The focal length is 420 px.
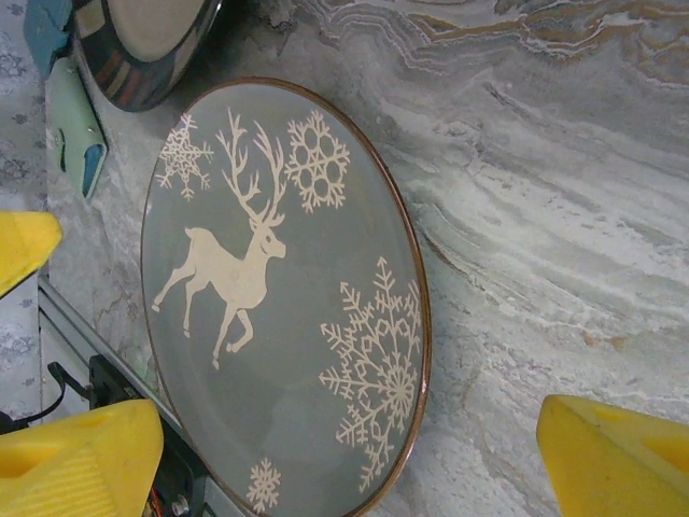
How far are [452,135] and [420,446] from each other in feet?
0.407

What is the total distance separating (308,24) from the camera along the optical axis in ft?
0.631

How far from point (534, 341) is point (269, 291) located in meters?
0.126

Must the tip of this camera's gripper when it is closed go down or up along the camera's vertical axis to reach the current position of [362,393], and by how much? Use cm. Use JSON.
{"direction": "down", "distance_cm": 2.0}

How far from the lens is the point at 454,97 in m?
0.149

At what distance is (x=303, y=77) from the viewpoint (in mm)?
197

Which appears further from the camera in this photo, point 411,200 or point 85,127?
point 85,127

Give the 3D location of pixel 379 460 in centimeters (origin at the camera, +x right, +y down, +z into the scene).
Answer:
(1.3, 7.9, 16.4)

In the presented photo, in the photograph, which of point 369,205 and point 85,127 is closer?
point 369,205

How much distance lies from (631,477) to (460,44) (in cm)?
13.6

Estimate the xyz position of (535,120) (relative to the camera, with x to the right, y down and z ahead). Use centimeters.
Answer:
(6.0, -4.4, 13.2)

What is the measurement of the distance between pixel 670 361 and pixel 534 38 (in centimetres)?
10.3

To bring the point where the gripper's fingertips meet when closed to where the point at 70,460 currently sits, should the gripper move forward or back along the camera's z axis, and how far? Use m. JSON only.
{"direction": "back", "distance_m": 0.027}

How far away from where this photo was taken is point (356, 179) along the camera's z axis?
0.531 ft

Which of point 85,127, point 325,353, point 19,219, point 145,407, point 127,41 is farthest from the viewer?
point 85,127

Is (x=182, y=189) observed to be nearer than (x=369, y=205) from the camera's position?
No

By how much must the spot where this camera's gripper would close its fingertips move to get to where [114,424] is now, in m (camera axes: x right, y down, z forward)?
(-0.044, -0.004, -0.015)

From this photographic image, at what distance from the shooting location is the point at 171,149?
23.9 cm

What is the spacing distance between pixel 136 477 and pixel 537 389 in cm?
12.0

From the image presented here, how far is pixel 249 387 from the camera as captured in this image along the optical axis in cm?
23.1

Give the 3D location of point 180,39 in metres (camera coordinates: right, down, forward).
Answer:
(-0.095, -0.126, 0.239)

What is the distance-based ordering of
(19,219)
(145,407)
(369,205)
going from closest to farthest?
1. (145,407)
2. (369,205)
3. (19,219)

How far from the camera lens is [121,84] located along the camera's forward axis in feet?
0.915

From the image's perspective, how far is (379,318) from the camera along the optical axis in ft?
0.540

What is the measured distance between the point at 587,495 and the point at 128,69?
32.3 cm

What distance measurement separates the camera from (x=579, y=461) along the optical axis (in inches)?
3.11

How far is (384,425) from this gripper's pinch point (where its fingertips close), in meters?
0.076
